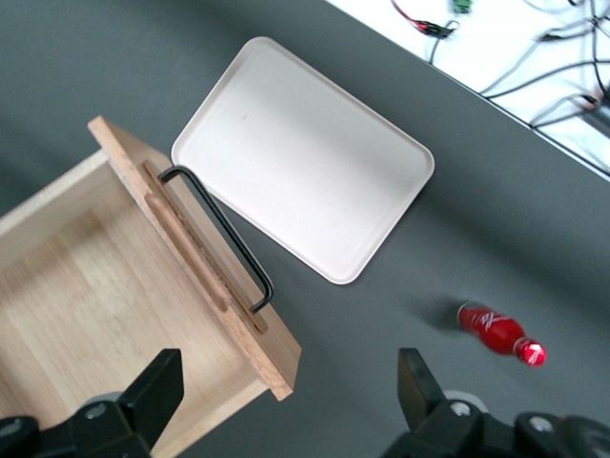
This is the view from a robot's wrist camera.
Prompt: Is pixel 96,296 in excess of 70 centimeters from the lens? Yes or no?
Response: no

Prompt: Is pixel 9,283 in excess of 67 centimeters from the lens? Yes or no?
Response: no

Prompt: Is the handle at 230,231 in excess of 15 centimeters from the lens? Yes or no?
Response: yes

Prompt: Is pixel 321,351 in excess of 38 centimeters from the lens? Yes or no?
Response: yes

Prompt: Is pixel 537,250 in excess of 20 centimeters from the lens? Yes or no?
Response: yes

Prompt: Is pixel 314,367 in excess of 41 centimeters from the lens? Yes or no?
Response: yes

